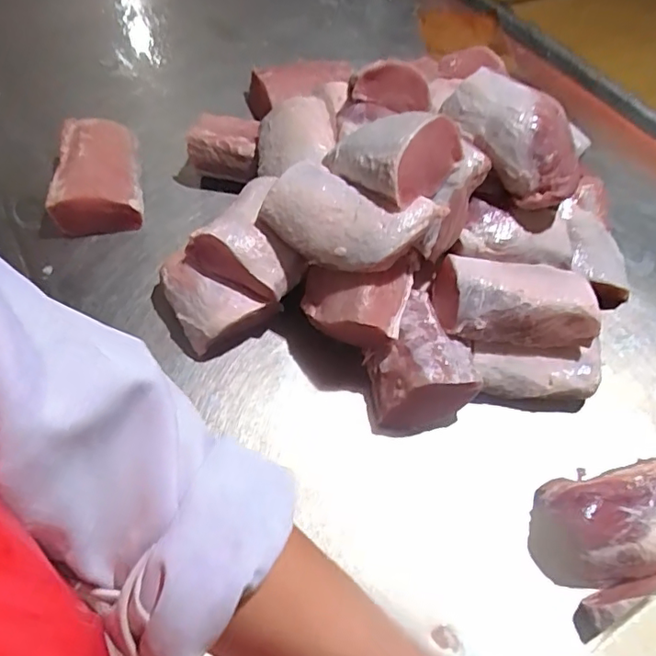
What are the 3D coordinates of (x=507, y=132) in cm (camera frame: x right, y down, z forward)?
(23.4, -25.4, 72.8)

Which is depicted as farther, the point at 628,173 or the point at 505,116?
the point at 628,173

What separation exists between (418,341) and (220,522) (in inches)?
15.50

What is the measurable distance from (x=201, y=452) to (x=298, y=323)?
1.370ft

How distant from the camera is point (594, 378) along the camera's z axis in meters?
0.675

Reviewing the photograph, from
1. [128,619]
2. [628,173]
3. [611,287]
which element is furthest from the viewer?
[628,173]

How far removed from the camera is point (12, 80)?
3.719 ft

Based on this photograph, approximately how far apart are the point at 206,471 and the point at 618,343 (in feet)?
2.153

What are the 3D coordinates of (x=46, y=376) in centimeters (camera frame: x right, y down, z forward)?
(-12.5, 2.1, 24.8)

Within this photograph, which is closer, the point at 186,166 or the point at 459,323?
the point at 459,323

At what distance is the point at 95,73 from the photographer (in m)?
1.080

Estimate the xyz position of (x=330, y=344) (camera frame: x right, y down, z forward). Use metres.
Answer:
(0.003, 0.022, 0.719)

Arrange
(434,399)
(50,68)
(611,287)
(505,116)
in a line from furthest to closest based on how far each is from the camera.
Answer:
(50,68), (611,287), (505,116), (434,399)

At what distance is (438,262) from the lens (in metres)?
0.721

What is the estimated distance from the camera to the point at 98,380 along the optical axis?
270mm

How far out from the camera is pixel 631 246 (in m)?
0.916

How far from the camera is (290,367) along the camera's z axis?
692 millimetres

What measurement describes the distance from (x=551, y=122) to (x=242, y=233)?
0.428 metres

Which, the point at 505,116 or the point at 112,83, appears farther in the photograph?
the point at 112,83

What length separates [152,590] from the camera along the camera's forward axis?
0.269 metres

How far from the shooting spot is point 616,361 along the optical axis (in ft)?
2.451

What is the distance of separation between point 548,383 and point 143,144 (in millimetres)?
774

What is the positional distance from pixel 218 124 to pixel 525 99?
0.453 m
